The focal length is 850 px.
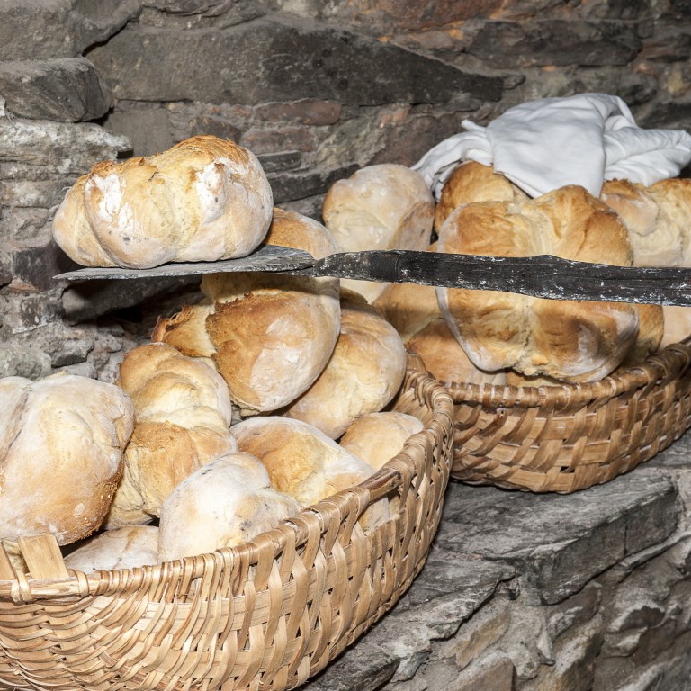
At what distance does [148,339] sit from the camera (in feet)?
5.22

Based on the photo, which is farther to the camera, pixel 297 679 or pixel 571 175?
pixel 571 175

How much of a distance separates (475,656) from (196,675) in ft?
1.90

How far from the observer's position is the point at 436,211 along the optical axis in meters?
1.75

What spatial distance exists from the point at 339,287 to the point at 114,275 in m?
0.42

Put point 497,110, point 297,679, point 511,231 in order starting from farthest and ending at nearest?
point 497,110 > point 511,231 > point 297,679

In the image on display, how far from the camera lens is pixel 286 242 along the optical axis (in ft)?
4.35

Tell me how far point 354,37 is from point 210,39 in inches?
14.5

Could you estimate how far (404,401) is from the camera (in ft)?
4.78

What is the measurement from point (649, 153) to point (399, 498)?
1092 mm

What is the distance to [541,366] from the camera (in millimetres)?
1482

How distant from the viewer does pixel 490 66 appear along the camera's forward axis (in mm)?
2182

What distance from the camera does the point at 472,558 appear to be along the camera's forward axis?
1.41 metres

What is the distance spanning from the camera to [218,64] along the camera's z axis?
1.61 m

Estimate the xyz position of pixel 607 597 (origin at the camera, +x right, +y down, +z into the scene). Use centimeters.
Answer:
(49, 48, 160)

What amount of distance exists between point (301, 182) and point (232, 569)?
108cm

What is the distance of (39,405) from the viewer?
1015mm

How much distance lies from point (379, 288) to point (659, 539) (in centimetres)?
73

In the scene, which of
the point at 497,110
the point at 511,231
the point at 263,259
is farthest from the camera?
the point at 497,110

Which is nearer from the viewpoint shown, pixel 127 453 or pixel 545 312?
pixel 127 453

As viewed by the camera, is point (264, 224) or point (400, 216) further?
point (400, 216)

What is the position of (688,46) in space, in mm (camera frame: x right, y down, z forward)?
(1021, -890, 2520)

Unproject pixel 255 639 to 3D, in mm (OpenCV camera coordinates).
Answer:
(-101, 329, 950)
